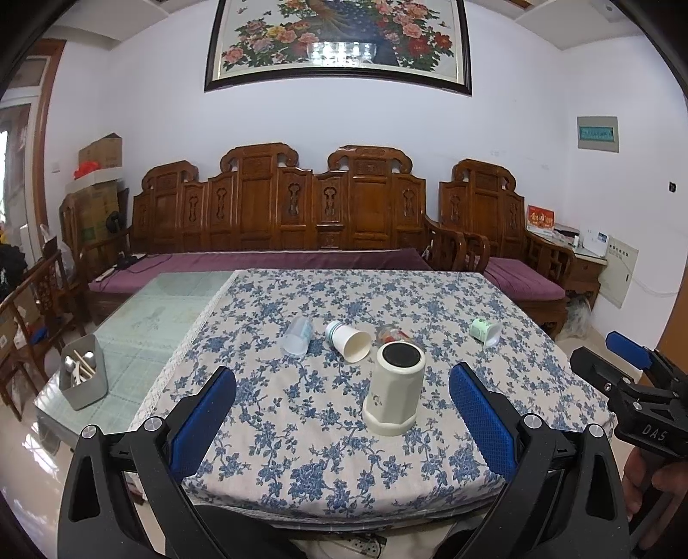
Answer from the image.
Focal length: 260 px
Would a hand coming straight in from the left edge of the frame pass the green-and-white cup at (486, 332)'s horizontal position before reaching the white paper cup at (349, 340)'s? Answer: no
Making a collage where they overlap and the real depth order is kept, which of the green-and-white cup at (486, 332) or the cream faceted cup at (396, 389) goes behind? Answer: the green-and-white cup
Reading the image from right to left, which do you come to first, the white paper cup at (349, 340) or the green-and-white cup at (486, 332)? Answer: the green-and-white cup
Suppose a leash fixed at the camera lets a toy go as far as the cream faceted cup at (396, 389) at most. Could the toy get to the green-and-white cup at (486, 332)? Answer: no
